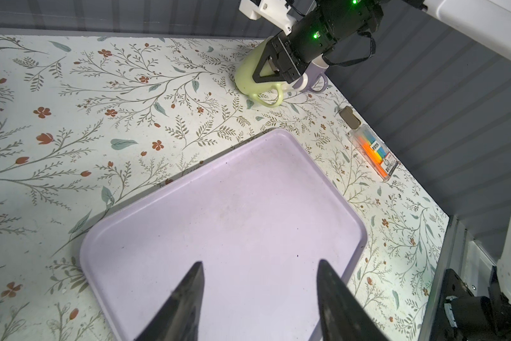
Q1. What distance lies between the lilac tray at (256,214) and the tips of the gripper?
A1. roughly 247 mm

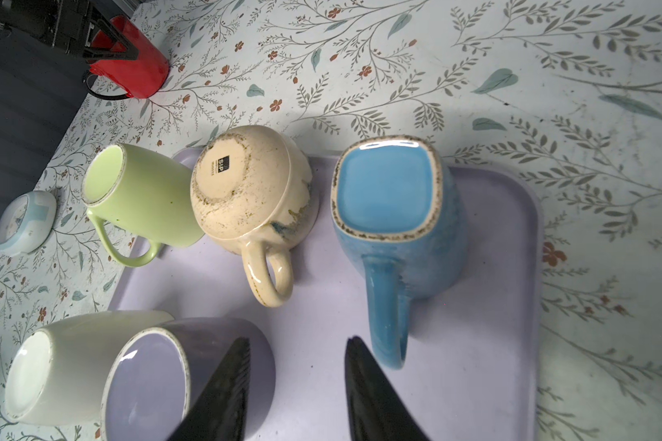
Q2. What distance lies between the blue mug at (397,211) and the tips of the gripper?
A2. roughly 68 mm

